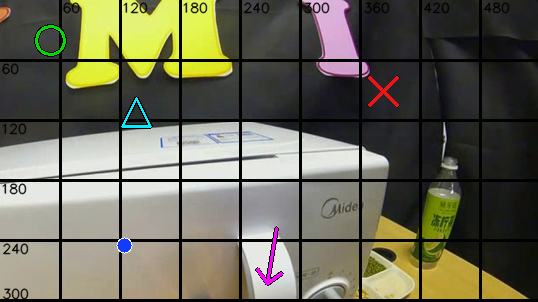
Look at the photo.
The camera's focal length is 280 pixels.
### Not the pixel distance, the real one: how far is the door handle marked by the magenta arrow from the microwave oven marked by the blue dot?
Somewhere around 67 mm.

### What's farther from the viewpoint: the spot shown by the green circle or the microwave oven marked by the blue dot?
That would be the spot shown by the green circle.

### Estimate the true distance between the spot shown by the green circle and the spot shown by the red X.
Around 795 mm.

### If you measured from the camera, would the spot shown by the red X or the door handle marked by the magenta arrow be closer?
The closer one is the door handle marked by the magenta arrow.

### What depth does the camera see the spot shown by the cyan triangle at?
About 474 mm.

